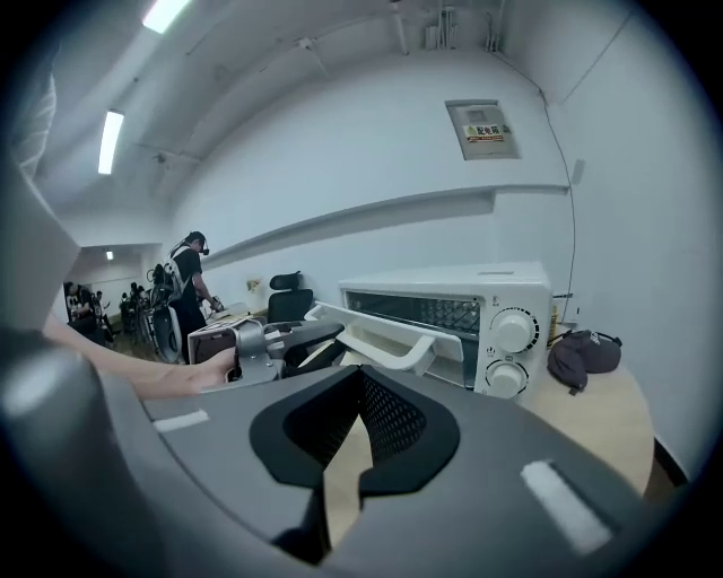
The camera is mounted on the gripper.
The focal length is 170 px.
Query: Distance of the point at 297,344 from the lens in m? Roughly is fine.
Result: 0.2 m or so.
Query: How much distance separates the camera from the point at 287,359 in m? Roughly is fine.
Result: Looks like 0.2 m.
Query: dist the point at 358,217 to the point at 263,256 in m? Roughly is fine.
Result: That's roughly 1.0 m.
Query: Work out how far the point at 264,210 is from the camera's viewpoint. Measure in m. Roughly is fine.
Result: It's about 1.4 m away.
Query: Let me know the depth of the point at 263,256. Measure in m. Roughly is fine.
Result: Its depth is about 1.6 m.
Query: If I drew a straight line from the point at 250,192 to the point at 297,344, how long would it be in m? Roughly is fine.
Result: I'd say 1.9 m.
